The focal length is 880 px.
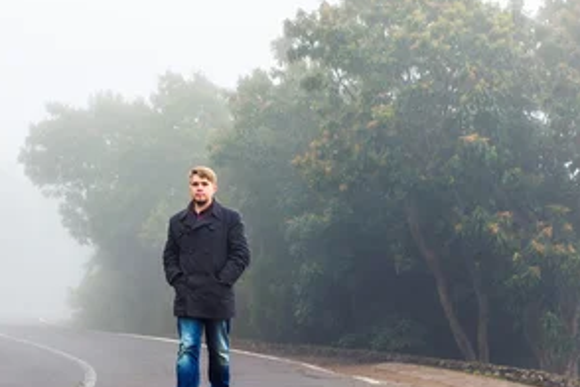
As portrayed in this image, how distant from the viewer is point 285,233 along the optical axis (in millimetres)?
22861

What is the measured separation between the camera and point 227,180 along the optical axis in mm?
26255

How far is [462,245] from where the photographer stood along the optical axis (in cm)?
1892

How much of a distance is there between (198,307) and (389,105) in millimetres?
10452

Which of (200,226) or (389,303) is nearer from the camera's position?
(200,226)

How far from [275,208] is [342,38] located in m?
6.24

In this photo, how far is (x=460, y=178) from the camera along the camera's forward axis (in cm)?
1749

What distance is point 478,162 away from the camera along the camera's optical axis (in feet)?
56.3

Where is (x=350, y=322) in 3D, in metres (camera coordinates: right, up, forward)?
(1.50, -3.27, 22.58)

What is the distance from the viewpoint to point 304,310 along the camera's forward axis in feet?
70.5

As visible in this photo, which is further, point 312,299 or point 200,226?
point 312,299

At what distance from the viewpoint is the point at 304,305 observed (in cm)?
2153

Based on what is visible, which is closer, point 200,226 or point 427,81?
point 200,226

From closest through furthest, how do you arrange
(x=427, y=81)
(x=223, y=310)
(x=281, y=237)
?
1. (x=223, y=310)
2. (x=427, y=81)
3. (x=281, y=237)

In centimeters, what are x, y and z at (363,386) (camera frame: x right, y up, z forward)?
(86, -226, 1049)

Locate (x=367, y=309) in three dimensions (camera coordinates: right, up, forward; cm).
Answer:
(191, -286, 2218)

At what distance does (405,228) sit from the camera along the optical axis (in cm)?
1979

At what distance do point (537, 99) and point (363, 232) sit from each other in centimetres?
506

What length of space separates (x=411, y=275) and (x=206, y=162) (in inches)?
493

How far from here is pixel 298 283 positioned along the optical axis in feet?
69.8

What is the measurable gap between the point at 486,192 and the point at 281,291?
7764mm

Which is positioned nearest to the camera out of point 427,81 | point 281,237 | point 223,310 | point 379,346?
point 223,310

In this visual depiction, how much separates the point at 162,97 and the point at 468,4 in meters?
20.6
